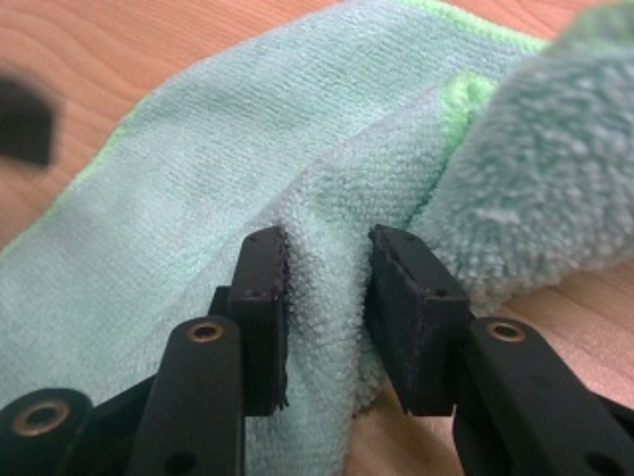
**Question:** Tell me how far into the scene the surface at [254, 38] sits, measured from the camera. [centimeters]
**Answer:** 15.0 centimeters

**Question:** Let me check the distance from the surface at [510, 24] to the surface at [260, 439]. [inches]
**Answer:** 6.5 inches

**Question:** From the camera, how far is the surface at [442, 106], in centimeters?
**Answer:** 9.2 centimeters

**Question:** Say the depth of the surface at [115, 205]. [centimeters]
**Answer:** 14.0 centimeters

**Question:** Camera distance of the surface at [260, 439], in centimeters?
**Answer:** 8.3 centimeters

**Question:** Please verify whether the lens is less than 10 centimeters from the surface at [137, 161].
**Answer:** No

